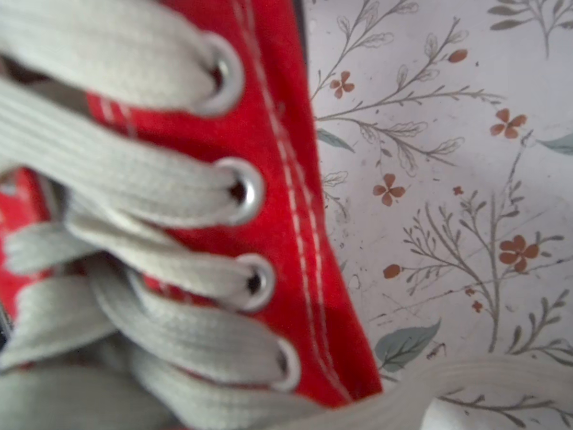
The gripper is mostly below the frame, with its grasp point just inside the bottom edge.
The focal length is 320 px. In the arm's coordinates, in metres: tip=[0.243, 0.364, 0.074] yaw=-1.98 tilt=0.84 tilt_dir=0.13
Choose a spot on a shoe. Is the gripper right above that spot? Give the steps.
Shoe: pixel (101, 116)
Spot straight below the gripper: (378, 368)
Offset right in the image ≈ 0.001 m
Offset up in the image ≈ 0.052 m
Image right, in the arm's axes = (cos(yaw), sin(yaw)) = (cos(-1.98), sin(-1.98)) = (-0.398, -0.917)
Image up, in the arm's axes = (-sin(yaw), cos(yaw)) = (0.917, -0.398)
Move = offset right × image right + offset up × image up = 0.001 × (-0.398, -0.917) + 0.052 × (0.917, -0.398) = (0.047, -0.022) m
Target = tip + move = (0.243, 0.364) + (0.047, -0.022) = (0.290, 0.342) m
Distance to move = √(0.047² + (-0.022)²) = 0.052 m
Lined up (within 0.02 m)? 0.052 ≥ 0.02, so no
